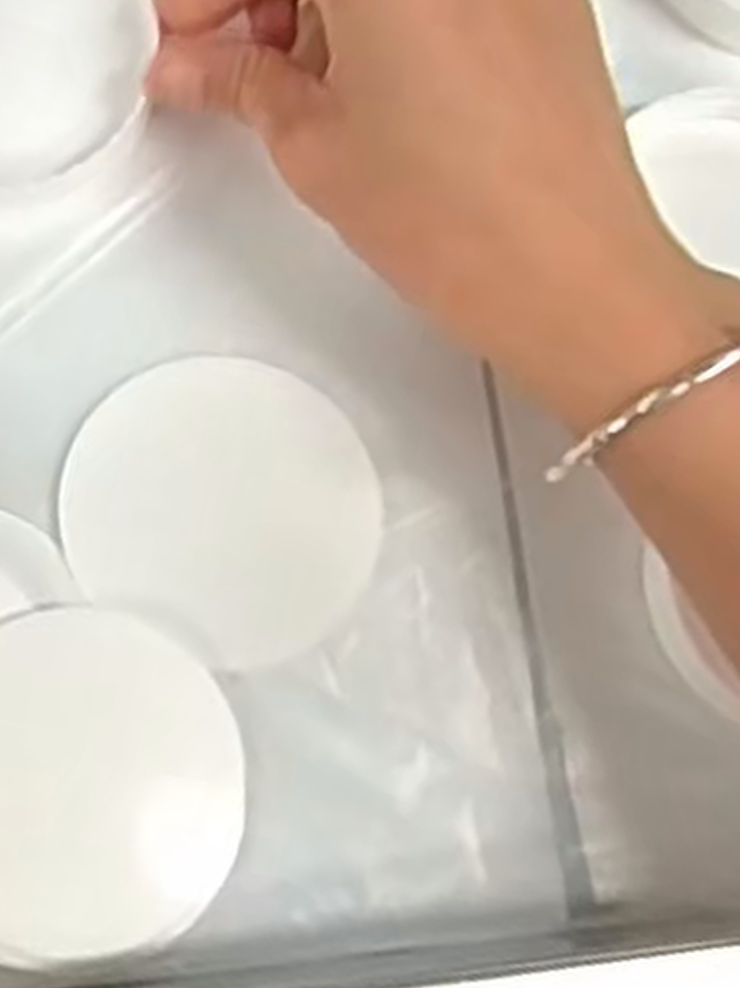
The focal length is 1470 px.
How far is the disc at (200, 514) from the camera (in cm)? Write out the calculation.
Edges: (56, 514), (385, 514)
Physical size ~ 7.7 cm
Apparent size = 385 - 56 = 329 px
Depth = focal length * physical size / apparent size = 1470 * 7.7 / 329 = 34.4 cm
